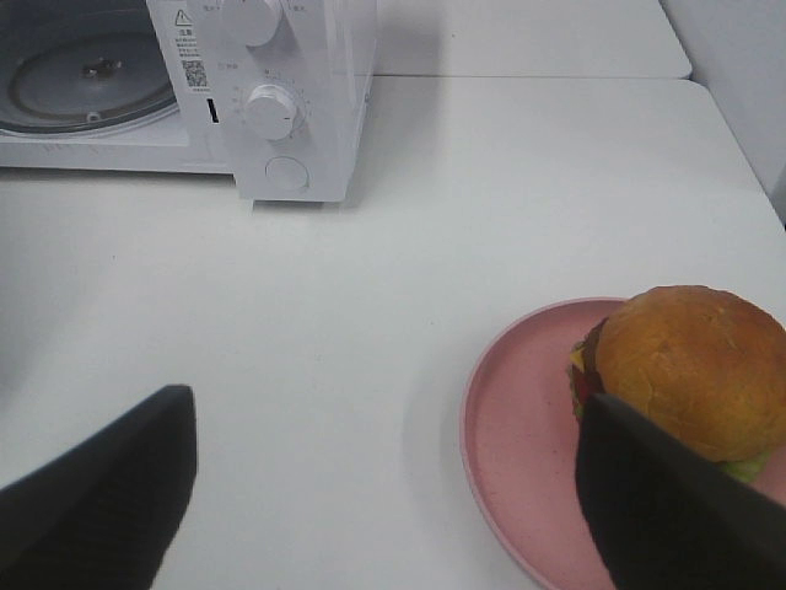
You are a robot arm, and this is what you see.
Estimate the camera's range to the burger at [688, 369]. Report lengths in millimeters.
297 mm
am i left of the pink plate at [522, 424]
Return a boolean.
true
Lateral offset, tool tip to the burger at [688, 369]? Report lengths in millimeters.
144 mm to the right
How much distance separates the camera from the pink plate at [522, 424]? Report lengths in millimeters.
374 mm
